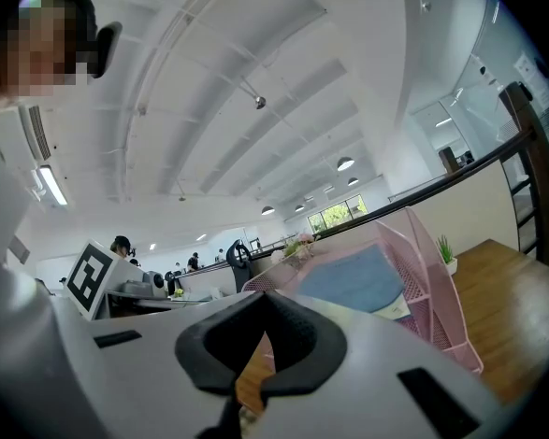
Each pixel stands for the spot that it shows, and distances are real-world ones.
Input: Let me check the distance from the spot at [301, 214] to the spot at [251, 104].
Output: approx. 4.86 meters
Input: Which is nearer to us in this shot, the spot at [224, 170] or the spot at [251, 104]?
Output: the spot at [251, 104]
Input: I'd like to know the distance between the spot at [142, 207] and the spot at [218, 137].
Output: approx. 3.09 meters
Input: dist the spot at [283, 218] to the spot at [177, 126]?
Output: approx. 5.04 meters
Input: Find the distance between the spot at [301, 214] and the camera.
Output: approx. 6.37 meters
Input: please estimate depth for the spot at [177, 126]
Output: approx. 2.00 meters
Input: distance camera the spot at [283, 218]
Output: approx. 6.22 meters
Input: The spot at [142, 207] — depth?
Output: approx. 3.23 meters
